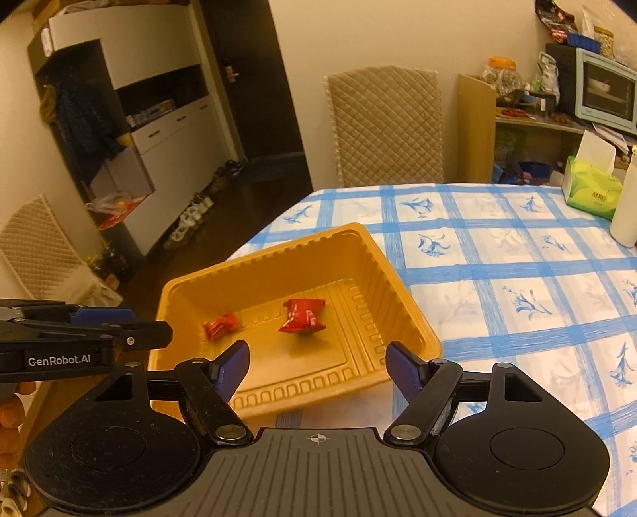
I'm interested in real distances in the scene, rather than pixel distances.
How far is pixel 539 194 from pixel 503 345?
0.395m

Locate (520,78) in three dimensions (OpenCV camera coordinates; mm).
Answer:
(793, -769, 768)

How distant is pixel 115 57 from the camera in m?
1.261

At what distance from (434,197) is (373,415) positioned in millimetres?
405

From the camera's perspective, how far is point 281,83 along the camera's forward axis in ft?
8.047

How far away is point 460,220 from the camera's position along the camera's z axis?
1.471 ft

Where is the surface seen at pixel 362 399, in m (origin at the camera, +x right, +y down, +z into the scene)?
(0.043, 0.121, 0.270)

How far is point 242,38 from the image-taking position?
2167mm

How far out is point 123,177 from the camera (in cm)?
177.7

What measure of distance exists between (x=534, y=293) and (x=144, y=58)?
2626 mm

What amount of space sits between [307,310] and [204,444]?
273 millimetres

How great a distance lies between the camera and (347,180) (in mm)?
1166

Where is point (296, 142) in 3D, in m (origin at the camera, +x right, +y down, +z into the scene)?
(-0.224, -1.370, 2.873)

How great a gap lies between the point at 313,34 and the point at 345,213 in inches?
39.12

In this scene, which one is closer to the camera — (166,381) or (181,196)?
(166,381)

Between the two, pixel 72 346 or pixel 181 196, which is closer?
pixel 72 346

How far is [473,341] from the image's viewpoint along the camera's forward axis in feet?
0.944

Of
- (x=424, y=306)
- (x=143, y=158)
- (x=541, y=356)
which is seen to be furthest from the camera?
(x=143, y=158)

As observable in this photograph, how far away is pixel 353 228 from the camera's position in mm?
366

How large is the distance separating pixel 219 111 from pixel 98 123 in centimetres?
144.4

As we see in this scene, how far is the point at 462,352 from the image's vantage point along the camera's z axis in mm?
282

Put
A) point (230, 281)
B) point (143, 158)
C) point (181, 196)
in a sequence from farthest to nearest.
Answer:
1. point (181, 196)
2. point (143, 158)
3. point (230, 281)

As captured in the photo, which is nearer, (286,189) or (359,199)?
(359,199)
